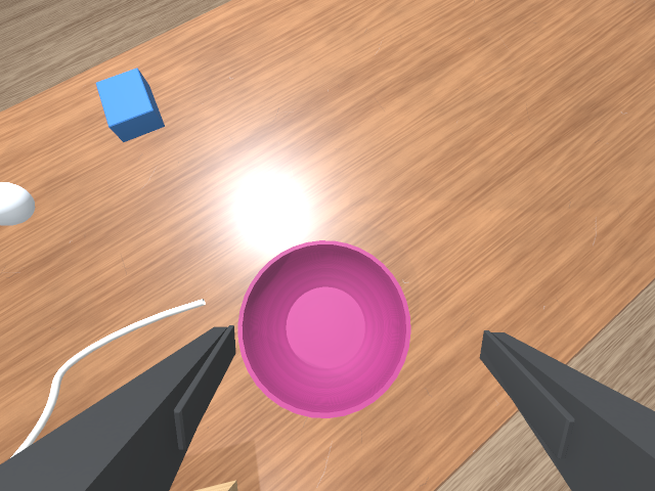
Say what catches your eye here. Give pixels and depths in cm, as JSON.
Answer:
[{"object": "bowl", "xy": [323, 329], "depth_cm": 23.5}, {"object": "ball", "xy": [14, 205], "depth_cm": 25.7}, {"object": "box", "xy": [129, 105], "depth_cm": 29.5}]

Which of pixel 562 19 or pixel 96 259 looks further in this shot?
pixel 562 19

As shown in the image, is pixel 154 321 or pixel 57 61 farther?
pixel 57 61

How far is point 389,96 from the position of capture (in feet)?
1.05

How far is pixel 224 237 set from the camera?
0.882 feet

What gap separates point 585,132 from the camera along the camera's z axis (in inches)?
11.65

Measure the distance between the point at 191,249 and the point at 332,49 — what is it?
0.27 meters

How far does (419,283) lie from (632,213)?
0.20m

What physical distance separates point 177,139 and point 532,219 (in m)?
0.34

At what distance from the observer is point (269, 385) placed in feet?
0.65

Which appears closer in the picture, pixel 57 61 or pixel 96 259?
pixel 96 259

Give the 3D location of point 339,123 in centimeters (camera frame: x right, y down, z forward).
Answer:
(1.2, -12.3, 30.9)

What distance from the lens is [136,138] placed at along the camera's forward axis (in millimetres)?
310

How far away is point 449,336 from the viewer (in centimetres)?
23.4

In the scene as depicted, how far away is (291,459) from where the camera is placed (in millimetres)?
209

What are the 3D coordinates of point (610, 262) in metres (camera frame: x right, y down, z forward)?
(0.231, 0.014, 0.251)

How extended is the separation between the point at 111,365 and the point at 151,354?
0.03 meters

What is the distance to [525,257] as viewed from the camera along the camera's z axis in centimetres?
25.4
